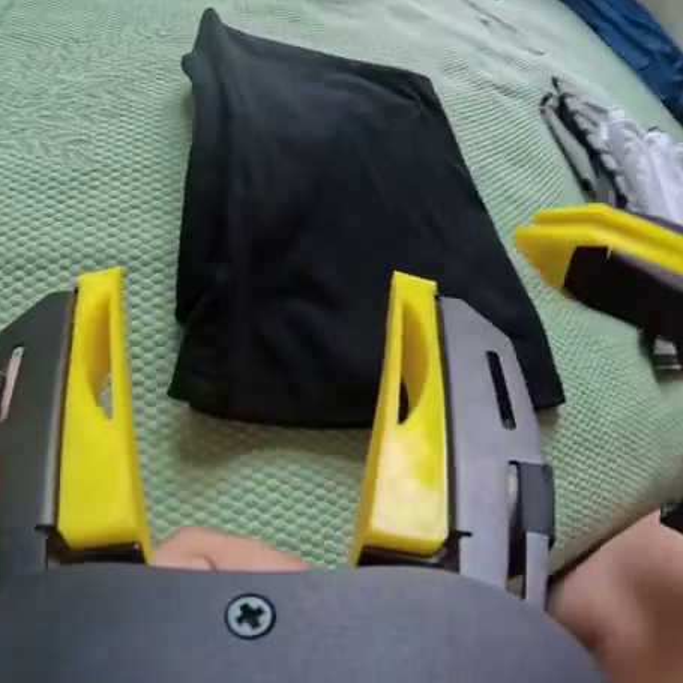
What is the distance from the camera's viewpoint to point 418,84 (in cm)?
43.1

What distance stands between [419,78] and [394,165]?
17.5 centimetres

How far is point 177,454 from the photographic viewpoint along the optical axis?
8.30 inches

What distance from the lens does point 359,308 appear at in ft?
0.94

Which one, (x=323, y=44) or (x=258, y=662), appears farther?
(x=323, y=44)

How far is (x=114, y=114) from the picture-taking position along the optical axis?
10.62 inches

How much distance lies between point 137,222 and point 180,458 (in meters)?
0.15

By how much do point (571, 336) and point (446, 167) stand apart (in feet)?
0.65

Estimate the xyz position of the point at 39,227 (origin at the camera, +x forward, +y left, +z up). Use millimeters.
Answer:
(215, 190, 71)

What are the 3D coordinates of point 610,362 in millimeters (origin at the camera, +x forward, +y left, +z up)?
(385, -270, -26)

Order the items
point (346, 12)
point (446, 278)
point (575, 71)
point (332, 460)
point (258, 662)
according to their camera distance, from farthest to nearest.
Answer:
point (575, 71) → point (346, 12) → point (446, 278) → point (332, 460) → point (258, 662)

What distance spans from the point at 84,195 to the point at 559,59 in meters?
1.01

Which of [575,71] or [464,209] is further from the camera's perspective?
[575,71]

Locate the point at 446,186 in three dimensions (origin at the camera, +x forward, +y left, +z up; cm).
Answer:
(37.8, -10.3, 14.2)

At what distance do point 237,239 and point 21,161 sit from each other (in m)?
0.18

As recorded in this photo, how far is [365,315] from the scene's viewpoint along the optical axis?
0.939ft

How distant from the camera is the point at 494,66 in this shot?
564mm

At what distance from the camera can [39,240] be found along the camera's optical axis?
0.21 meters

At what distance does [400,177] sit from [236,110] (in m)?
0.15

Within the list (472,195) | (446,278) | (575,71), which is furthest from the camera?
(575,71)

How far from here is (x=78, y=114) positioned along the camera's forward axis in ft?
0.85

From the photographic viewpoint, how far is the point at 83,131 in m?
0.25

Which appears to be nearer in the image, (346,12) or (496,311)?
(496,311)
